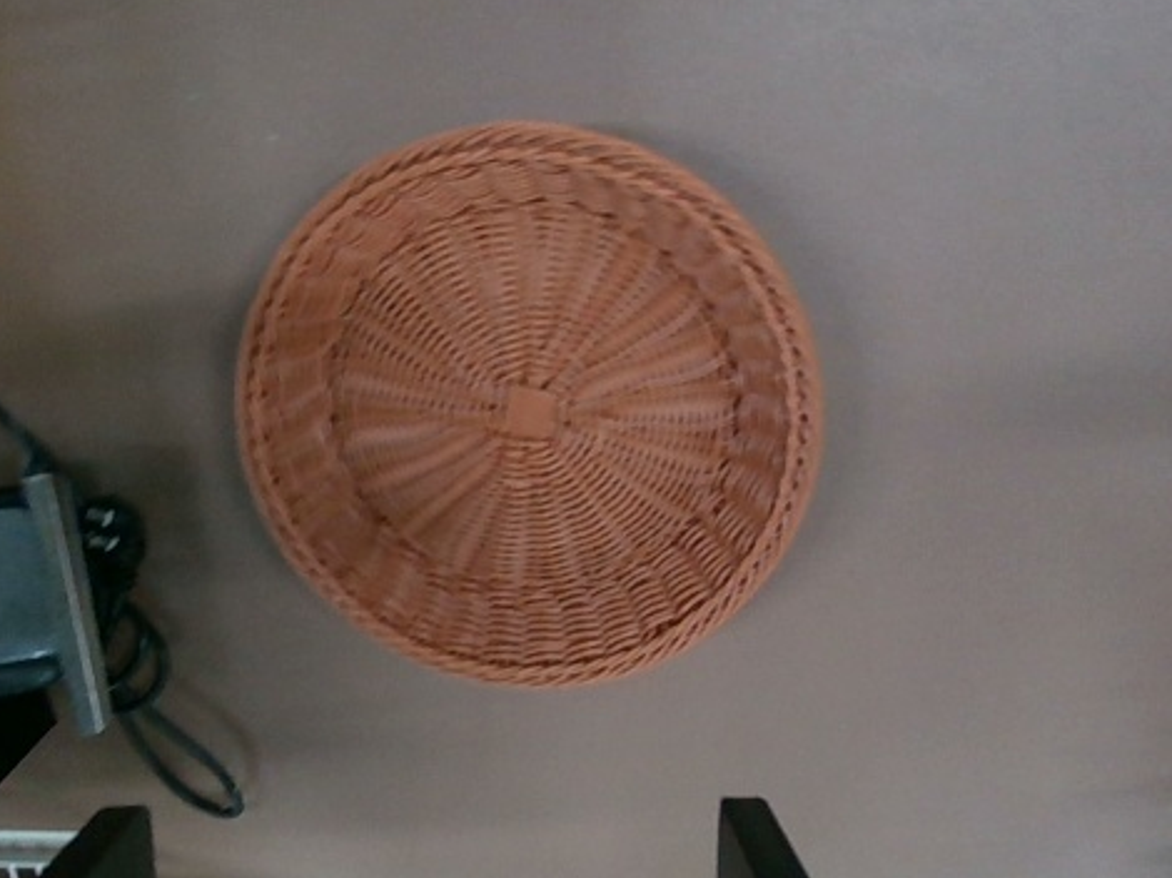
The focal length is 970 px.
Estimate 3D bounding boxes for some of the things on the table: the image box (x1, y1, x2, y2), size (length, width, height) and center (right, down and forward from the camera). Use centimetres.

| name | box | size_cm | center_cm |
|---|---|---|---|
| brown wicker basket | [237, 122, 823, 686] | [28.1, 27.9, 6.2] | [-3.0, -1.1, 50.8] |

